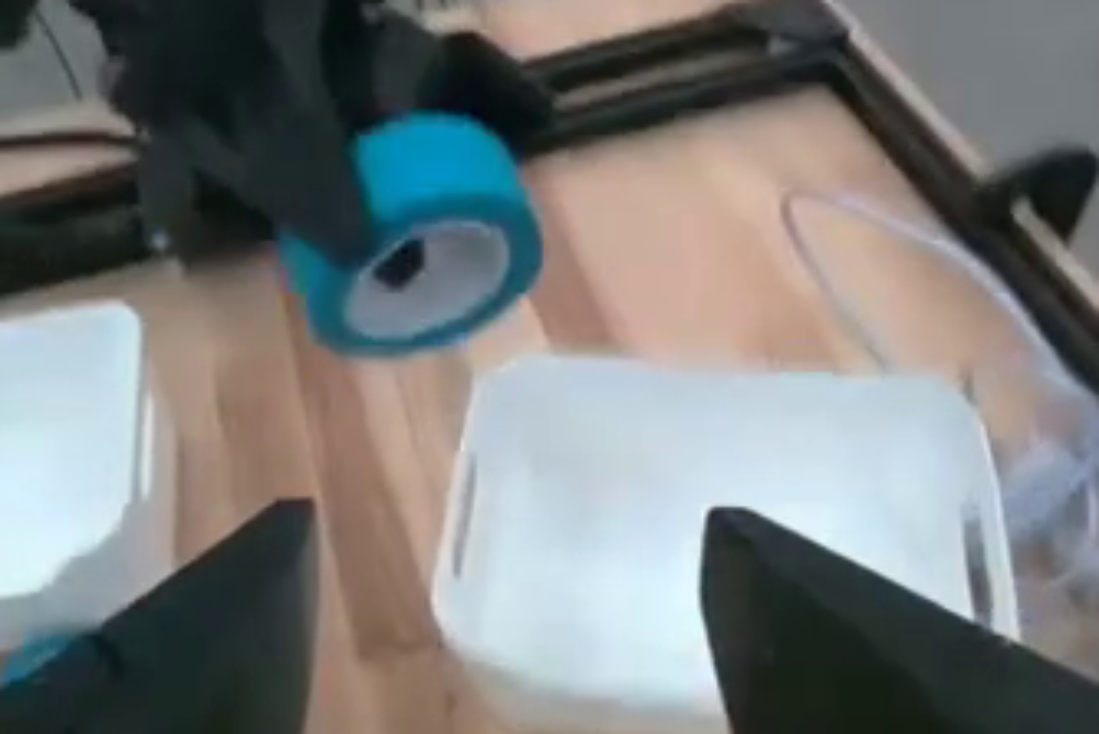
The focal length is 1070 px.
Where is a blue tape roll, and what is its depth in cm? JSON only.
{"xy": [429, 159], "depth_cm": 24.0}
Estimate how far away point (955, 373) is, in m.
0.51
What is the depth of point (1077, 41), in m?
2.10
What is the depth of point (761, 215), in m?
0.60
